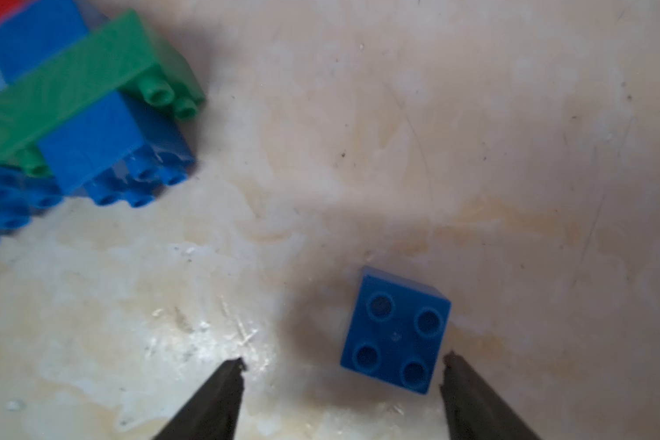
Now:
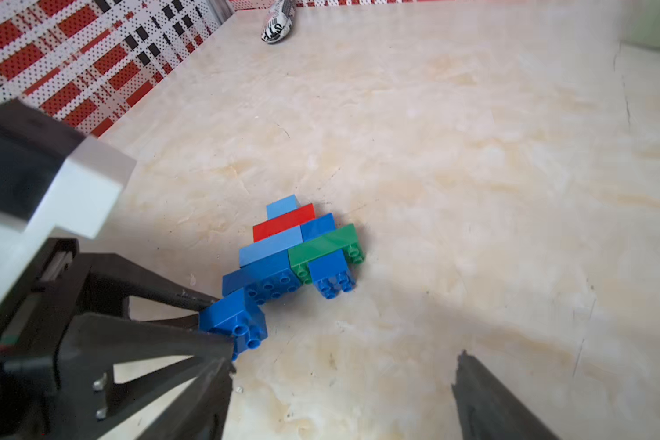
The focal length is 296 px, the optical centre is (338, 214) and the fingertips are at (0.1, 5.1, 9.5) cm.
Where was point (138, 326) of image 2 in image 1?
out of view
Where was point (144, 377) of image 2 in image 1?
out of view
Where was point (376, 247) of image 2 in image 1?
[229, 70]
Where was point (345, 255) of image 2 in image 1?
[139, 105]
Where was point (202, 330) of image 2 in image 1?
out of view
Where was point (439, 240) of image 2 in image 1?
[357, 34]
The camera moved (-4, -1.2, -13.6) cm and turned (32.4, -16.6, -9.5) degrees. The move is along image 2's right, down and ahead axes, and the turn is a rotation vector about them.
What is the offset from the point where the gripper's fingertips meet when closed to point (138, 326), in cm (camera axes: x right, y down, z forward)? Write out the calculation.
Same point in image 1: out of view, so can't triangulate
Depth ≈ 14.8 cm
Right of the camera ≈ -10.1 cm
Down from the camera ≈ 5.3 cm
Offset = (right, down, depth) − fingertips = (-10.1, 5.3, 14.8) − (0.1, 5.1, 9.5) = (-10.2, 0.2, 5.3) cm
Is that point where the fingertips would close? no
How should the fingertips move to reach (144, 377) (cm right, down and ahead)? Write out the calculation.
Same point in image 1: out of view, so can't triangulate
Depth ≈ 16.8 cm
Right of the camera ≈ -11.1 cm
Down from the camera ≈ 8.7 cm
Offset = (right, down, depth) − fingertips = (-11.1, 8.7, 16.8) − (0.1, 5.1, 9.5) = (-11.2, 3.6, 7.3) cm
Is that point where the fingertips would close? no
